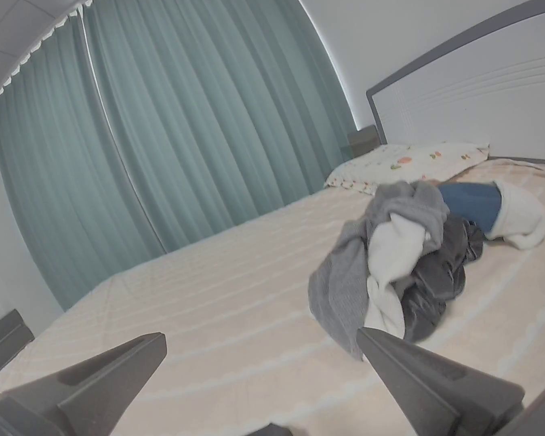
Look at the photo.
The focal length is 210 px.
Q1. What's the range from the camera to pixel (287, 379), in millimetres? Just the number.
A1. 210

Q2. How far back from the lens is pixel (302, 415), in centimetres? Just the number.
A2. 15.9

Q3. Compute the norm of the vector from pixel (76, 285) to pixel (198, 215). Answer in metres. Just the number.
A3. 1.558

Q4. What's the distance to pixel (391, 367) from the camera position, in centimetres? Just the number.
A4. 6.2

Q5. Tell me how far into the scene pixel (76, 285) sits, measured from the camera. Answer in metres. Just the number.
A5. 1.515

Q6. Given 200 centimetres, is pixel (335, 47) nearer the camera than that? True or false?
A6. true

